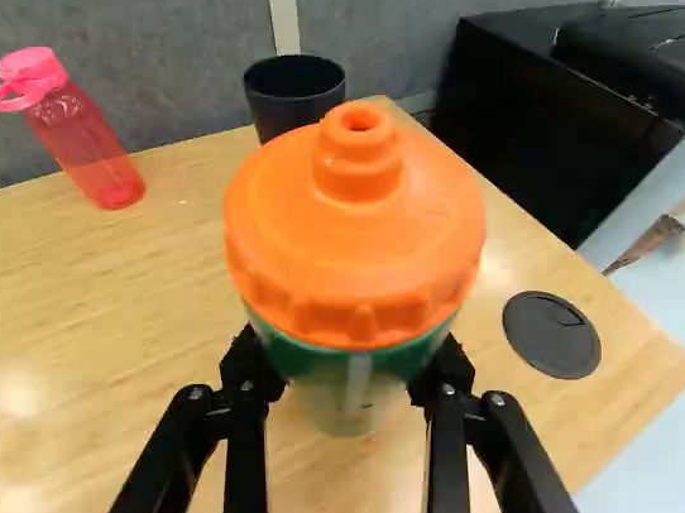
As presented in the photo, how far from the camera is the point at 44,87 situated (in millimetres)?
280

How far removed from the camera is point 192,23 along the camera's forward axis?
1.344 feet

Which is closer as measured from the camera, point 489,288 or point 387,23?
point 489,288

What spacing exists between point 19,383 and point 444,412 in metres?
0.365

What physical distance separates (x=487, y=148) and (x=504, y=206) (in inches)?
11.42

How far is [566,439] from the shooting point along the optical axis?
9.50 inches

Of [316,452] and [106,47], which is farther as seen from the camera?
[106,47]

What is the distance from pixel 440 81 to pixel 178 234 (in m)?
0.635

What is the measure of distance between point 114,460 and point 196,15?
51.5 cm

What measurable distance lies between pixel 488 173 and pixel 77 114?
685mm

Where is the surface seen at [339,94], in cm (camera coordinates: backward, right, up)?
(-25.3, -0.3, 13.6)

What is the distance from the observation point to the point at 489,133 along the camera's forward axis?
2.016 feet

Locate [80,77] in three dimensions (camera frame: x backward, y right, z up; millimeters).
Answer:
(-395, -346, 236)

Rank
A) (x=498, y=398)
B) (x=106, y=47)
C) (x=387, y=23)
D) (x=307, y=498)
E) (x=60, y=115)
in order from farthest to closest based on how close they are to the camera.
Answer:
(x=387, y=23) → (x=106, y=47) → (x=60, y=115) → (x=307, y=498) → (x=498, y=398)

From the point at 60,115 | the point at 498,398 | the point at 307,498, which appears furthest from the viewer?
the point at 60,115

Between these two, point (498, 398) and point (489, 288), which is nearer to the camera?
point (498, 398)

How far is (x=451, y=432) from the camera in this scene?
0.350ft

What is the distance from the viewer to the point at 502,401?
11.9cm

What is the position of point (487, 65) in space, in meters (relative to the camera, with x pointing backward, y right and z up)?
(-0.561, 0.271, 0.359)

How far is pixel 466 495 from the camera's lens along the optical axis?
0.087 metres

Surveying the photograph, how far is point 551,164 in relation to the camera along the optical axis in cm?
51.2

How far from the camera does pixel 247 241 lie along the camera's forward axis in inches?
2.60
